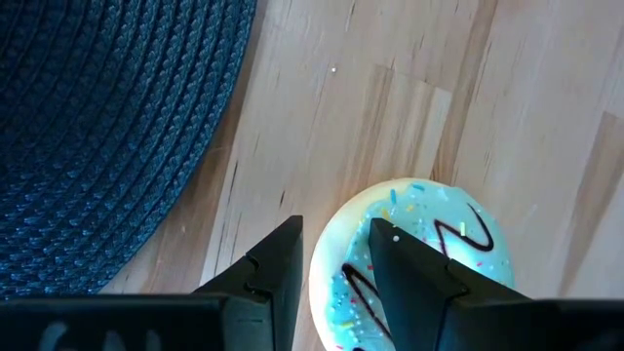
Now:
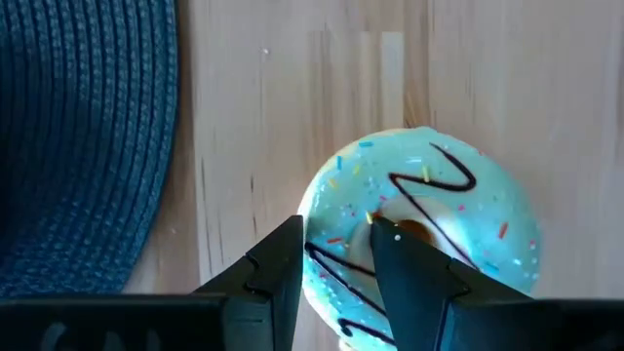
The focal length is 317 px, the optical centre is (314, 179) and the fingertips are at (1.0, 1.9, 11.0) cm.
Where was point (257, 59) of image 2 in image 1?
[323, 74]
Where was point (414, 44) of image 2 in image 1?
[458, 108]
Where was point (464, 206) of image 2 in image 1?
[481, 263]
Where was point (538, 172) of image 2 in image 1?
[517, 241]
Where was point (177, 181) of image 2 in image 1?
[205, 174]
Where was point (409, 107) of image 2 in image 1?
[439, 161]
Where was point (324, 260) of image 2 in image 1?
[359, 286]
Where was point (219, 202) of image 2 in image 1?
[244, 208]
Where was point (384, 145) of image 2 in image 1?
[433, 193]
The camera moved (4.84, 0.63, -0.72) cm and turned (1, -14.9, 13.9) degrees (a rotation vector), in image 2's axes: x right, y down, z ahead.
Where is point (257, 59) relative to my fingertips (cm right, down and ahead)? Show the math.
Match in image 1: (323, 74)
Lens distortion: small
Corrected for the turn = (323, 74) rotated by (-1, 14.9, -13.9) degrees = (381, 68)
Disparity in x = 381 − 257 = 124 px
Pixels from centre = 381 − 314 = 67 px
Depth = (focal length × move right − pixels from centre × move ahead) / disparity = (317 × 4.84 − 67 × (-0.72)) / 124 = (1534.28 − (-48.24)) / 124 = 1582.52 / 124 = 12.8 cm
Right of the camera = (x − centre x) × depth / focal length = (257 − 314) × 12.8 / 317 = -2.3 cm
Down from the camera = (y − centre y) × depth / focal length = (59 − 179) × 12.8 / 317 = -4.8 cm
From the fingertips = (right, down, depth) − fingertips = (-2.3, -4.8, 12.8) − (1.0, 1.9, 11.0) = (-3.3, -6.7, 1.8) cm
Between the fingers? no
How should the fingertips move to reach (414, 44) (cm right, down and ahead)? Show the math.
Match in image 1: (458, 108)
Lens distortion: small
Corrected for the turn = (458, 108) rotated by (-1, 14.9, -13.9) degrees = (545, 54)
Disparity in x = 545 − 414 = 131 px
Pixels from centre = 545 − 314 = 231 px
Depth = (focal length × move right − pixels from centre × move ahead) / disparity = (317 × 4.84 − 231 × (-0.72)) / 131 = (1534.28 − (-166.32)) / 131 = 1700.6 / 131 = 13.0 cm
Right of the camera = (x − centre x) × depth / focal length = (414 − 314) × 13.0 / 317 = 4.1 cm
Down from the camera = (y − centre y) × depth / focal length = (44 − 179) × 13.0 / 317 = -5.5 cm
From the fingertips = (right, down, depth) − fingertips = (4.1, -5.5, 13.0) − (1.0, 1.9, 11.0) = (3.1, -7.4, 2.0) cm
Between the fingers? no
